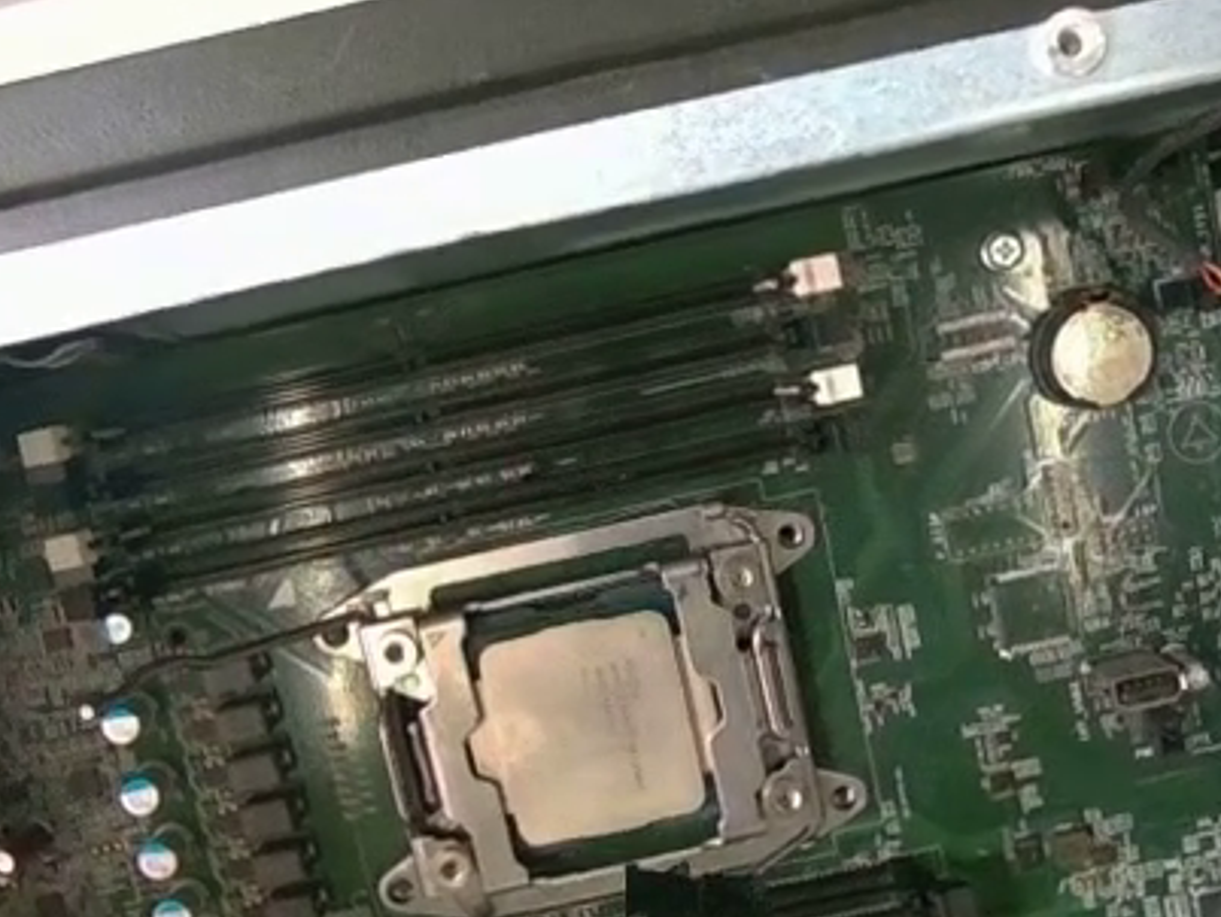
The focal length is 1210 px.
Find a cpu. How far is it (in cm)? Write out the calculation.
Location: (593, 742)
Edge pixels: (558, 625), (602, 836)
Size in pixels = √((602 − 558)² + (836 − 625)²) = 216 px
Physical size ≈ 4.5 cm
Distance from the camera = focal length × physical size / size in pixels = 1210 × 4.5 / 216 = 25.2 cm
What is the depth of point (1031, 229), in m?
0.241
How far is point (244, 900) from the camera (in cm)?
25.3
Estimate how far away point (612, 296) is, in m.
0.240
